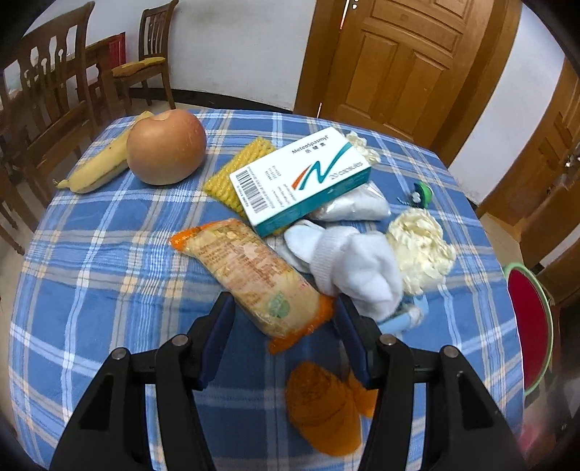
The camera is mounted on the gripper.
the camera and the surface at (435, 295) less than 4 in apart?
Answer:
no
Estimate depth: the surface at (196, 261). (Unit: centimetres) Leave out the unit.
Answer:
14.3
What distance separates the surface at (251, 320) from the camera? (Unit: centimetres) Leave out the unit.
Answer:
11.8
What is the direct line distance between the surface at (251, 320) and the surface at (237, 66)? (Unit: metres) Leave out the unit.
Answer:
1.483
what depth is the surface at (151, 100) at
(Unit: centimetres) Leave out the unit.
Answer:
139.0
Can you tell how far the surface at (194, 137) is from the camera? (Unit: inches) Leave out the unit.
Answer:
6.1
